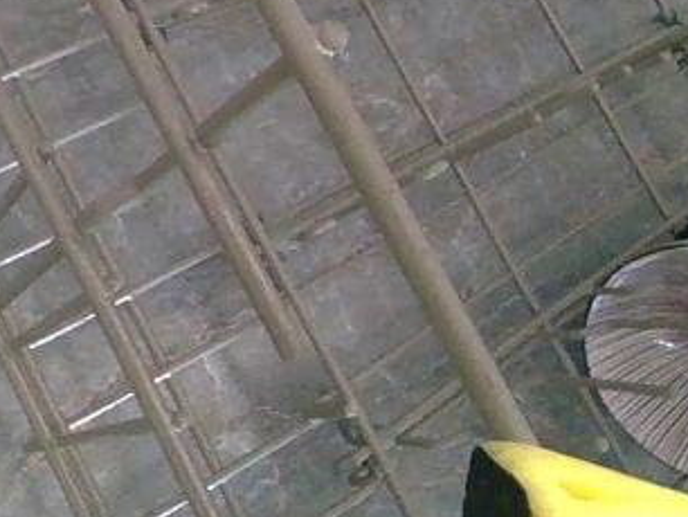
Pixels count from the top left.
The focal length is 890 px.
Depth estimate for the spot at pixel (77, 187), please. Answer in inches. Leave out the unit. Answer: 13.5
Find the depth of the spot at pixel (507, 210). Answer in inches. Leave out the unit. Answer: 18.3
So how far away from us is the spot at pixel (657, 419) in this picture? Answer in inches. Leave out the unit. Answer: 17.5
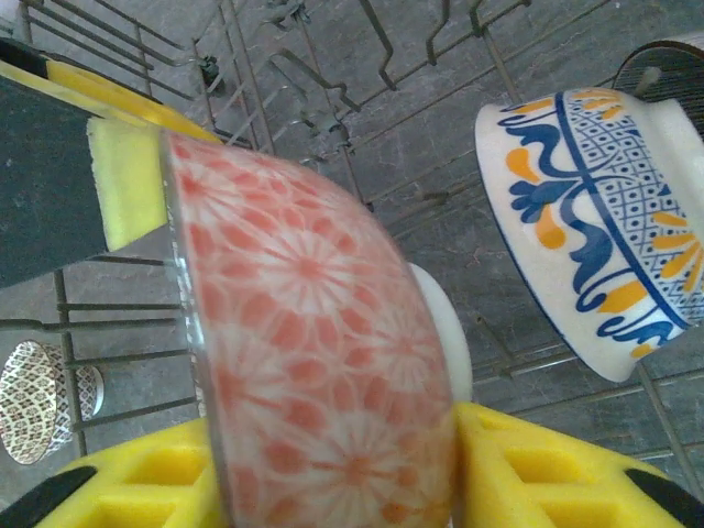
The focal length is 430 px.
Depth estimate for the spot at pixel (143, 178), please. Answer in inches. Leave out the unit. Answer: 4.6
Find the depth of the spot at pixel (639, 314). Answer in inches. Leave out the unit. Answer: 5.2
So how far away from us is the spot at pixel (589, 471) in this picture? Answer in inches. Leave out the unit. Answer: 2.5
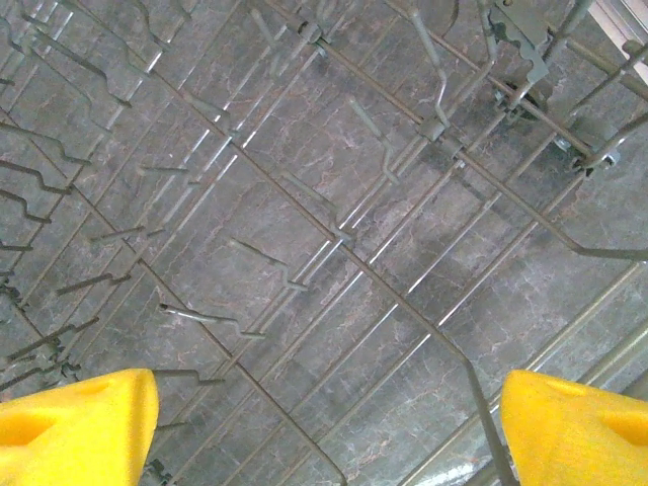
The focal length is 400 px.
Depth estimate for the spot at pixel (271, 64), please. Answer in inches. Leave out the unit. Answer: 11.8
Find the depth of the spot at pixel (178, 93). Answer in inches. Leave out the unit. Answer: 12.7
So how far away from us is the spot at pixel (414, 386) in this picture? Answer in inches. Leave out the unit. Answer: 10.6
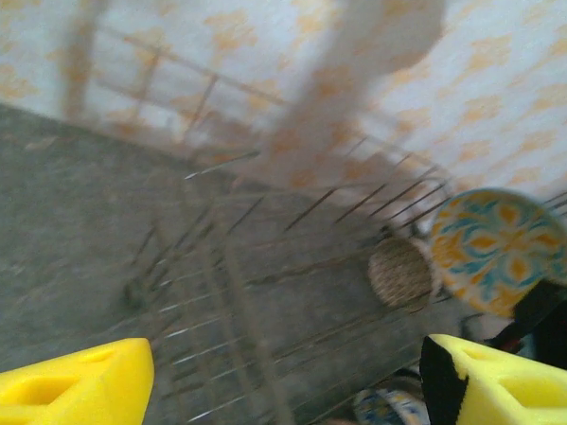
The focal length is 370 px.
Depth estimate for the spot at pixel (362, 216), please. Answer in inches. Leave out the unit. Answer: 28.8
Find the depth of the spot at pixel (506, 51). Answer in inches. Leave out the unit. Answer: 17.8
So how far away from us is the spot at pixel (509, 15) in this picture? Answer in inches. Leave out the unit. Answer: 16.3
